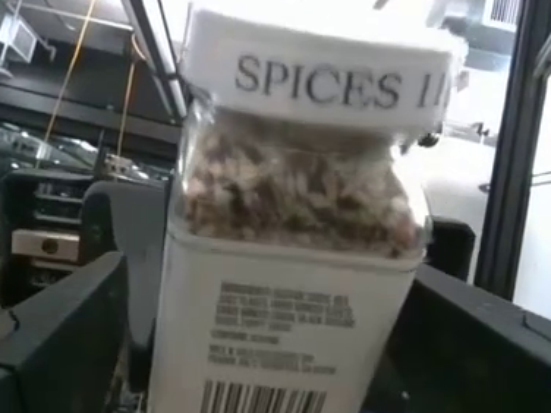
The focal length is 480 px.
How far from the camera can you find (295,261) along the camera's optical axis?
7.5 centimetres

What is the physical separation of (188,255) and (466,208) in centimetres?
460.3

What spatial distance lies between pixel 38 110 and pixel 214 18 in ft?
17.834

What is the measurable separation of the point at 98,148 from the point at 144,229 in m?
5.075

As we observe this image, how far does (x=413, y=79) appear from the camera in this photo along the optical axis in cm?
6.7

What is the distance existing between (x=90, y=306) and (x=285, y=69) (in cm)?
5.0

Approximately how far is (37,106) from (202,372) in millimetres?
5445

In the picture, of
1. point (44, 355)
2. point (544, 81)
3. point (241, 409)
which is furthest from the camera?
point (544, 81)

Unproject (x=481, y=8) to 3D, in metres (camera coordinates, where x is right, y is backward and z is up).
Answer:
(1.206, -2.929, 1.178)

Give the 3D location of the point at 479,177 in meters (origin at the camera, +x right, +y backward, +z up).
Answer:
(1.761, -4.383, 0.254)

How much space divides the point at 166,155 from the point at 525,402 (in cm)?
503.5

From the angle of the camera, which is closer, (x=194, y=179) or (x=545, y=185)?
(x=194, y=179)

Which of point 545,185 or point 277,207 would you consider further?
point 545,185

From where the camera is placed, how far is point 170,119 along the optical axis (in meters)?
4.932

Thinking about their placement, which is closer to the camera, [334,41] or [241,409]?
[334,41]

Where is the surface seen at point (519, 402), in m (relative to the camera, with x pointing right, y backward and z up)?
(0.032, -0.069, -0.026)

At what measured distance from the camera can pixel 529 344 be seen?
6.9 centimetres

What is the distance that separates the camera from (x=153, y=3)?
2.224 m

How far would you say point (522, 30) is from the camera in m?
0.641

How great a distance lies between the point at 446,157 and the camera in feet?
14.380

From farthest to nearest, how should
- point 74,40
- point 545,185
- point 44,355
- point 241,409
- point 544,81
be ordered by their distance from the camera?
point 74,40 > point 545,185 > point 544,81 > point 241,409 > point 44,355

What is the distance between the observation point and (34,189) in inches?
6.97

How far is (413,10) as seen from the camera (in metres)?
3.314
